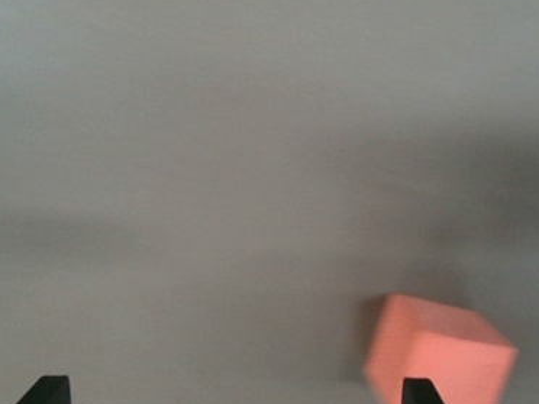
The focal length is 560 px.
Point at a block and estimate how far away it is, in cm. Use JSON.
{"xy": [439, 359], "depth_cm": 32.7}
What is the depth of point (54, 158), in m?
0.35
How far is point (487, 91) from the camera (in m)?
0.36
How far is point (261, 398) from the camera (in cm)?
39.3
